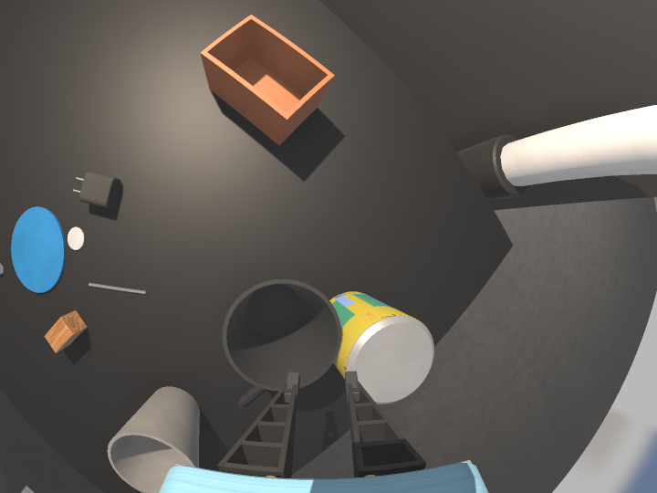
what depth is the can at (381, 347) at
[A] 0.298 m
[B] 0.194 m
B
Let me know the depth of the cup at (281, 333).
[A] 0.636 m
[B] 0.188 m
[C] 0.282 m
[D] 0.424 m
C
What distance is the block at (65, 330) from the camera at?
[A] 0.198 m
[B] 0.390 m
A
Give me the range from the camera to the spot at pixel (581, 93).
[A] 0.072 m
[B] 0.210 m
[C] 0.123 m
B
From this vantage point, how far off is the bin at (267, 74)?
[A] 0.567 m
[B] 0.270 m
B
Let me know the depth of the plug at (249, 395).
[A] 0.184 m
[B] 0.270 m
B
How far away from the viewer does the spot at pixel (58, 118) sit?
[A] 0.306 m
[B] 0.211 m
B
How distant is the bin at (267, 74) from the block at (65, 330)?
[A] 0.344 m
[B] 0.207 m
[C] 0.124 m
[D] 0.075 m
A
